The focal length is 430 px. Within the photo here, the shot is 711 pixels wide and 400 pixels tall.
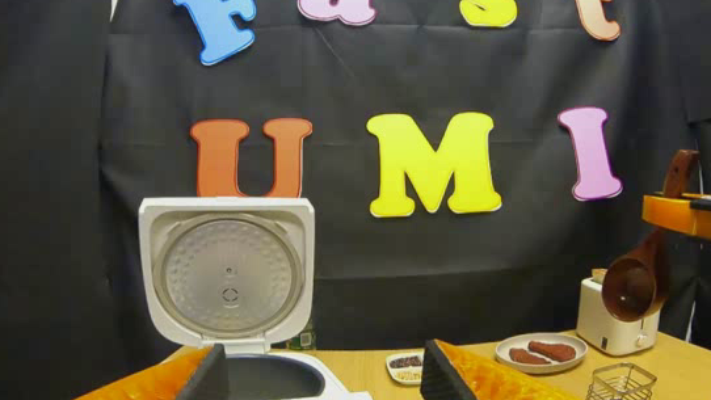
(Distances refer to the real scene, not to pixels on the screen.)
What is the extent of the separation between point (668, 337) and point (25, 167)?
1438 mm

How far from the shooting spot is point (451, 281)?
3.266 feet

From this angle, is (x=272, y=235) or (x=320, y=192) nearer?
(x=272, y=235)

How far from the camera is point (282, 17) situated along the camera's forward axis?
1.018 meters

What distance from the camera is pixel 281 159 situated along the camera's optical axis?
3.295 feet

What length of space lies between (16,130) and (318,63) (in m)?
0.761

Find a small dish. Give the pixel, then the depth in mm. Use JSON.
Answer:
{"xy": [407, 365], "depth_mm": 766}

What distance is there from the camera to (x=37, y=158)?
2.353 ft

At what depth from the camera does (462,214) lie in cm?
100.9

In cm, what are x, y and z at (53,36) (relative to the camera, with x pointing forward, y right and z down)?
(72.1, -71.3, -42.2)

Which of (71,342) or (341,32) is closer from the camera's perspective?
(71,342)

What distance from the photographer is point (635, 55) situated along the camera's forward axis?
96.4cm

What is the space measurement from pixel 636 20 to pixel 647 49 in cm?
11.2

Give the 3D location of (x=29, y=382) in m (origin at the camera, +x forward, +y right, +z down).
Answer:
(0.609, -0.688, 0.470)

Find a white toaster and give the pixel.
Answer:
[615, 324]

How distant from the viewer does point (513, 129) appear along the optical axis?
1.019 meters

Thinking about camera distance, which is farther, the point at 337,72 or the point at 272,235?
the point at 337,72

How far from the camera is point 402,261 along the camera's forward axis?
99.7 cm

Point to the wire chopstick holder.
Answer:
[623,387]

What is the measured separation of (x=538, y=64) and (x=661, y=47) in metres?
0.451
